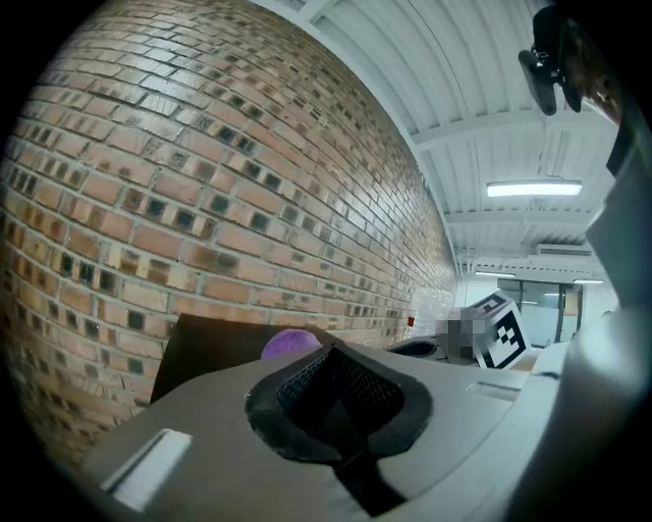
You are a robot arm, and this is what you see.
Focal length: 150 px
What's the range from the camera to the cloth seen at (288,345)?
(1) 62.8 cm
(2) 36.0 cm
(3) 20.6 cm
3

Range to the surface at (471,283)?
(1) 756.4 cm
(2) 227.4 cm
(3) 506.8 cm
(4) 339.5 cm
4

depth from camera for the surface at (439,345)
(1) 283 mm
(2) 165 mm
2

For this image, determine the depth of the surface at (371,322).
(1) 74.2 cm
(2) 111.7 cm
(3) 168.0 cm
1

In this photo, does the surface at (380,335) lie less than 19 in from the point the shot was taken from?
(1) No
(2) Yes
1

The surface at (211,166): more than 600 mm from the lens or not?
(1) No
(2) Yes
1

